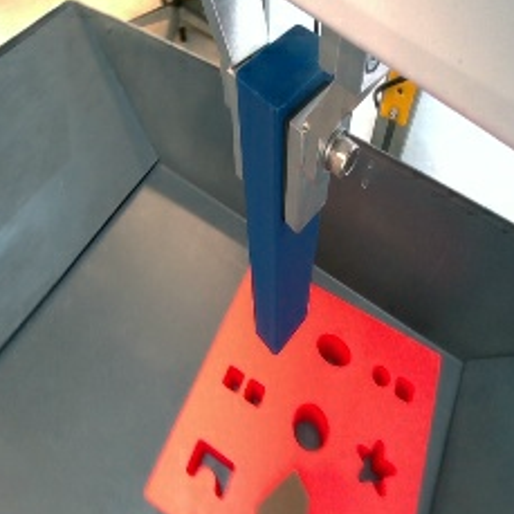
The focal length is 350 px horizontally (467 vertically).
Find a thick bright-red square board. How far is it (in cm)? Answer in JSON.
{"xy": [369, 389], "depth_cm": 36.7}
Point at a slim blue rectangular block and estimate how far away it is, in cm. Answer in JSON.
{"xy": [286, 75], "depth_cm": 12.3}
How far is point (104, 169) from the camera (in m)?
0.517
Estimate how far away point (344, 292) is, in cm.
47.6
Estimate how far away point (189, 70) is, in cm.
45.7
